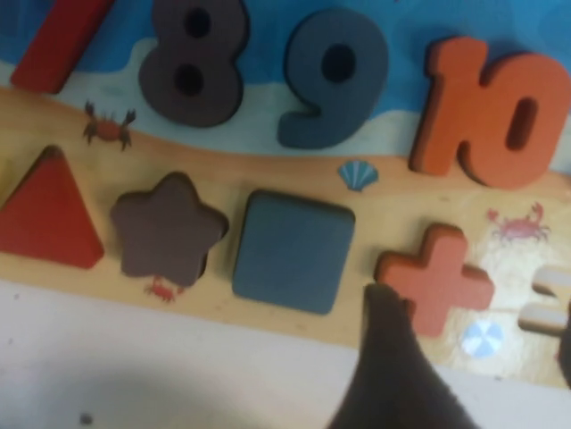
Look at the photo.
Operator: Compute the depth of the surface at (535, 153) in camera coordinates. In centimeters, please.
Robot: 16.3 centimetres.
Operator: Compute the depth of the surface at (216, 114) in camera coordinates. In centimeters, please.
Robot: 16.3 centimetres.
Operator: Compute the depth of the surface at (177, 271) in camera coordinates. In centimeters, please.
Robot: 17.8 centimetres.
